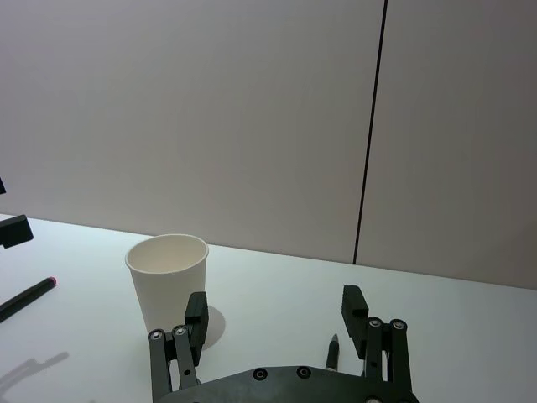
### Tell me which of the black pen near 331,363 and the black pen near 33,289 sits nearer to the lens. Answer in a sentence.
Comparing the black pen near 331,363 with the black pen near 33,289, the nearer to the camera is the black pen near 331,363.

